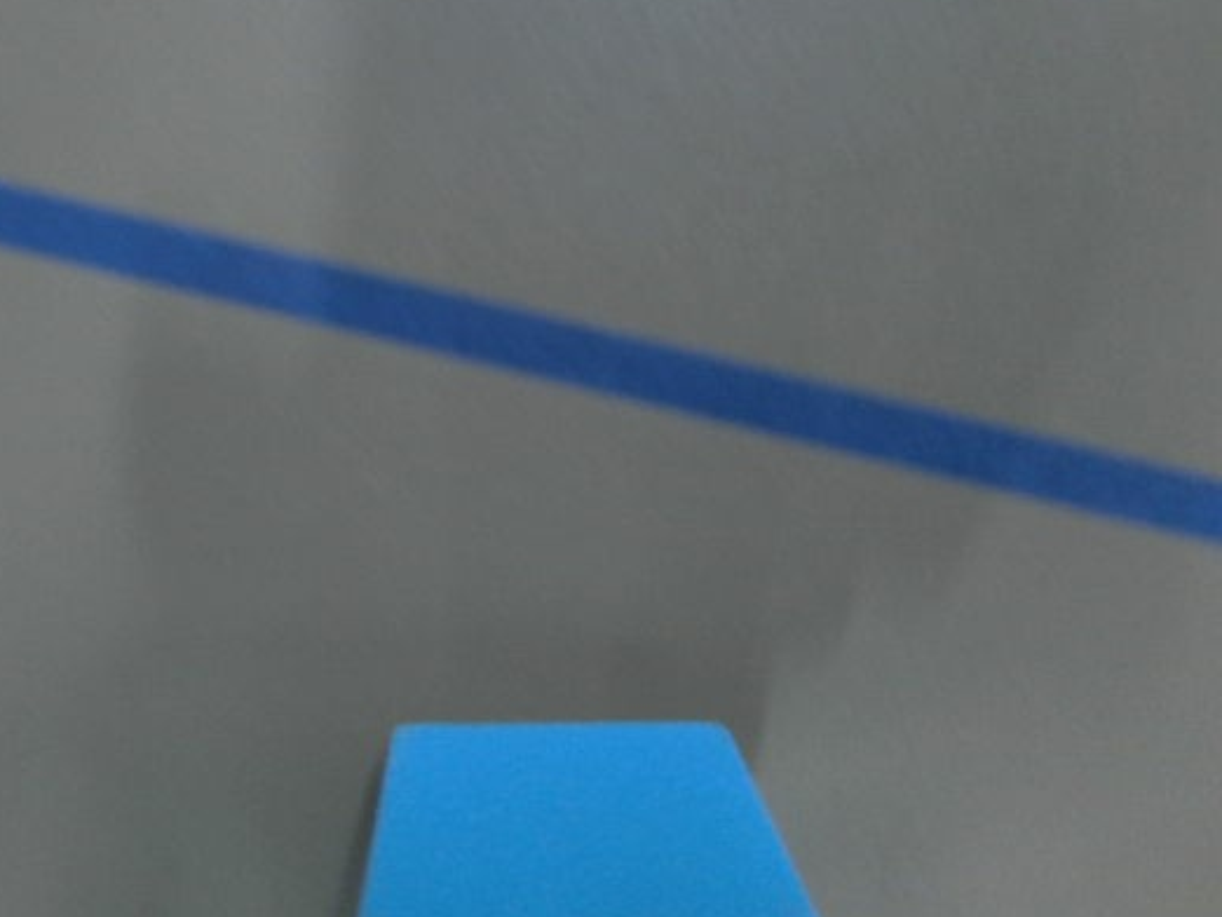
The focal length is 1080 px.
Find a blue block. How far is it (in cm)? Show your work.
Pixel: (526, 840)
Edge pixels: (374, 840), (779, 840)
Size in pixels = 779 - 374 = 405 px
Actual size ≈ 4.7 cm
Distance = focal length × actual size / size in pixels = 1080 × 4.7 / 405 = 12.5 cm
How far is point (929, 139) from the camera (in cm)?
17.6
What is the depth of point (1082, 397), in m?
0.18
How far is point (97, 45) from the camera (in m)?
0.18
